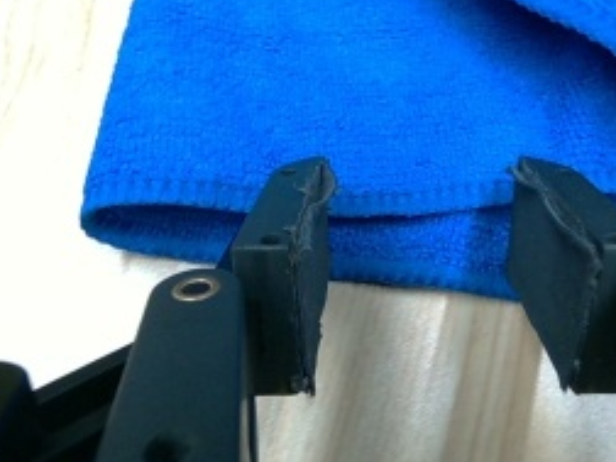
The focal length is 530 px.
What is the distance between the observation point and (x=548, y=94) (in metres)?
0.102

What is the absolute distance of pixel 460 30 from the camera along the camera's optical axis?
114 millimetres

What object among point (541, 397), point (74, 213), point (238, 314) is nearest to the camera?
point (238, 314)

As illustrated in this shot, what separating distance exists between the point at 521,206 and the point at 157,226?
0.219 feet

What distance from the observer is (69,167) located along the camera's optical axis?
0.127m

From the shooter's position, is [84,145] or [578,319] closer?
[578,319]

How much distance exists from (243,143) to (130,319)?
4.2 cm

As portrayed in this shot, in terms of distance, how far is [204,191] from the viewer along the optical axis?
3.75 inches

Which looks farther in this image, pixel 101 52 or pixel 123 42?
pixel 101 52

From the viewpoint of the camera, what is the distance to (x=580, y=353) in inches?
2.80

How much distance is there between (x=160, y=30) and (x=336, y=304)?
0.222 ft

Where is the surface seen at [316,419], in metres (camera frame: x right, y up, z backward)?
(0.002, -0.035, -0.099)

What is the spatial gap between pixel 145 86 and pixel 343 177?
43 millimetres

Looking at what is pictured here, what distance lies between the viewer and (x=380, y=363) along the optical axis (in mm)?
101

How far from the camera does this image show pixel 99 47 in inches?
5.51

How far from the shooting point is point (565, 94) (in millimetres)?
100

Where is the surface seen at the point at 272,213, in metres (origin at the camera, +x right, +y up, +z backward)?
(-0.005, 0.003, -0.079)

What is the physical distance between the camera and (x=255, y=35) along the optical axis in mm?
118

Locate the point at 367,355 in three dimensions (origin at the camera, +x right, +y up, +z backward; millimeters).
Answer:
(12, -24, -102)

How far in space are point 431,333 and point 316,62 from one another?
0.062 m

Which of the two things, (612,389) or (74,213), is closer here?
(612,389)

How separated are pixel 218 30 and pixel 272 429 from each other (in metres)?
0.083

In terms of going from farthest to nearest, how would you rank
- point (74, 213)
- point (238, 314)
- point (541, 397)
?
point (74, 213), point (541, 397), point (238, 314)
